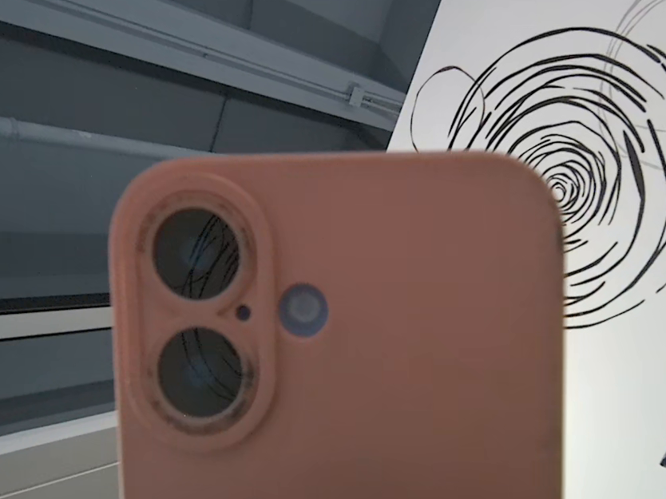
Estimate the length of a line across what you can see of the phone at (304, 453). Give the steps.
True size ≈ 6.9 cm
Opposite edges: (120, 453), (561, 453)
Apparent size = 561 − 120 = 441 px
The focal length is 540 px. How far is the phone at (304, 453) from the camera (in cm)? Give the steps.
Distance from the camera = focal length × true size / apparent size = 540 × 6.9 / 441 = 8.4 cm
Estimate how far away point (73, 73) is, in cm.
227.3
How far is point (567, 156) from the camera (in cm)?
61.8
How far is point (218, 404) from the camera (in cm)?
8.2
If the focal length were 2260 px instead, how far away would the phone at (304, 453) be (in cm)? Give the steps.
Distance from the camera = focal length × true size / apparent size = 2260 × 6.9 / 441 = 35.4 cm
